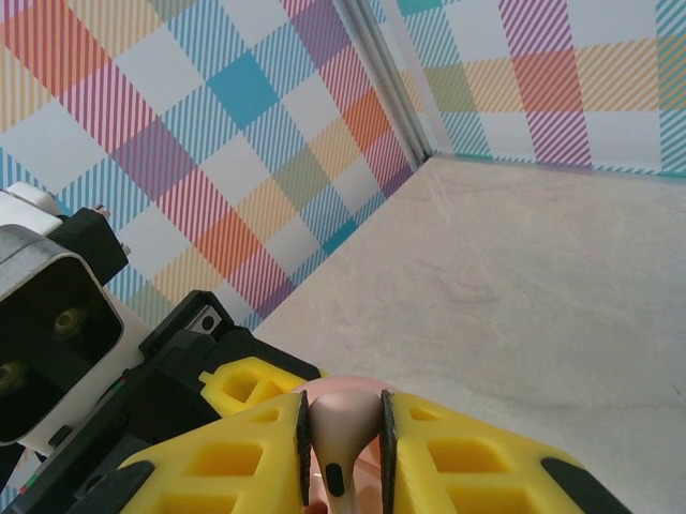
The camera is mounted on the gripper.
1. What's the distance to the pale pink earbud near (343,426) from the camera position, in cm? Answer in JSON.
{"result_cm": 8.7}
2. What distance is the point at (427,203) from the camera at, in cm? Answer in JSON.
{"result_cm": 71.9}
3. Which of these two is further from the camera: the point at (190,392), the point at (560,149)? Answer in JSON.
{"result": "point at (560,149)"}
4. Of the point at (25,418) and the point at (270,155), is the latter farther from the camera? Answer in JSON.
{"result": true}
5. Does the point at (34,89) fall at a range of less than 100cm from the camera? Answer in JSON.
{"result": true}
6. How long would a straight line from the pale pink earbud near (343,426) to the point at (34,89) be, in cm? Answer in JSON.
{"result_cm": 61.5}
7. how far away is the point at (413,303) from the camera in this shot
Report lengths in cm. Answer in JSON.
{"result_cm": 57.1}
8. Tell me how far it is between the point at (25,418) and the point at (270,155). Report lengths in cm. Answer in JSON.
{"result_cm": 63.7}
